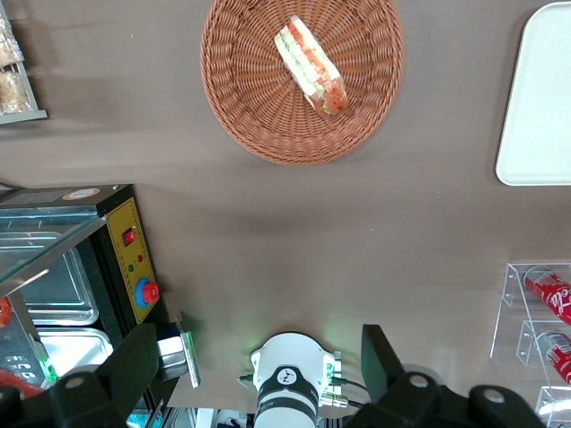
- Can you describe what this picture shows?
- A grey tabletop is seen from above with a wrapped sandwich in a round wicker basket, a white tray, red bottles in a clear rack, a black and yellow appliance with a glass door, and parts of a robot along the bottom edge.
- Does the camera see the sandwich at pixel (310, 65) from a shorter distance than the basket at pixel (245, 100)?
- Yep
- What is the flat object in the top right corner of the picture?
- It is a white tray with rounded corners.
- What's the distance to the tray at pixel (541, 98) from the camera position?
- 21.2 in
